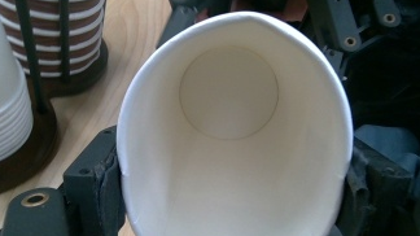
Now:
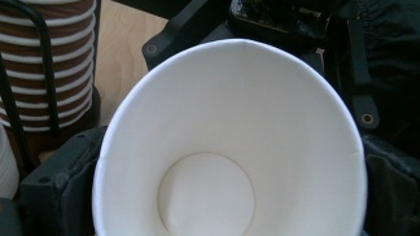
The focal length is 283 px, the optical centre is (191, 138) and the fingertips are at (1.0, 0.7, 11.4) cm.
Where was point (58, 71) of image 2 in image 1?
[73, 13]
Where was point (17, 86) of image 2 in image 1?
[34, 26]
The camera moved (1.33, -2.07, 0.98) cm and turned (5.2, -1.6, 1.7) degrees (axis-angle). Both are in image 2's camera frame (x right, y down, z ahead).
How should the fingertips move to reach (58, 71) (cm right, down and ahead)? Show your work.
In image 1: (73, 13)
Lens distortion: small
Corrected for the turn = (73, 13) rotated by (-5.2, 1.6, -1.7) degrees = (83, 47)
Parallax in x = 83 - 58 = 25 px
Pixels from centre = 83 - 191 = -108 px
Depth = (focal length × move right - pixels from centre × move ahead) / parallax = (283 × 1.33 - (-108) × 0.98) / 25 = (376.39 - (-105.84)) / 25 = 482.23 / 25 = 19.3 cm
Right of the camera = (x - centre x) × depth / focal length = (58 - 191) × 19.3 / 283 = -9.1 cm
Down from the camera = (y - centre y) × depth / focal length = (71 - 138) × 19.3 / 283 = -4.6 cm
Offset = (right, down, depth) - fingertips = (-9.1, -4.6, 19.3) - (1.0, 0.7, 11.4) = (-10.1, -5.3, 7.9) cm
Would the fingertips close on that exact spot? no
